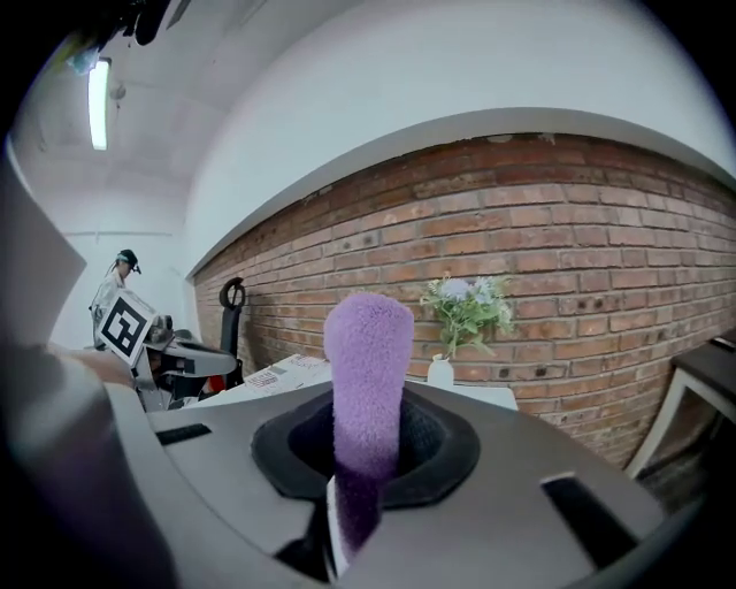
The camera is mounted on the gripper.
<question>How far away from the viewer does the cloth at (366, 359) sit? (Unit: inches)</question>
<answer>about 2.7 inches</answer>
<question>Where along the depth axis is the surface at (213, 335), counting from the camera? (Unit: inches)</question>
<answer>about 61.4 inches</answer>
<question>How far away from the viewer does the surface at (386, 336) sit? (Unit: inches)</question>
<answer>about 3.0 inches</answer>
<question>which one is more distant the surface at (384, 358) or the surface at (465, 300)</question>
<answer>the surface at (465, 300)</answer>
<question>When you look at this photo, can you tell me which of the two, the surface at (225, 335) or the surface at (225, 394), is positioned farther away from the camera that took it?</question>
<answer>the surface at (225, 335)</answer>
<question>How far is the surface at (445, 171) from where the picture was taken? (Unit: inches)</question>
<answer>about 16.4 inches</answer>
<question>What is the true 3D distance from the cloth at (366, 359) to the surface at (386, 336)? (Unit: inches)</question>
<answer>about 0.5 inches</answer>
